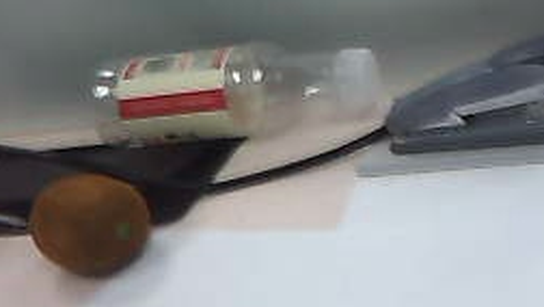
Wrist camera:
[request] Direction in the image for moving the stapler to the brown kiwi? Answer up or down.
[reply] Down
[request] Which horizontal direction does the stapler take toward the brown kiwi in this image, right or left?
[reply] Left
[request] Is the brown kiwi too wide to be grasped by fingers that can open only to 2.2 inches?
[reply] Yes
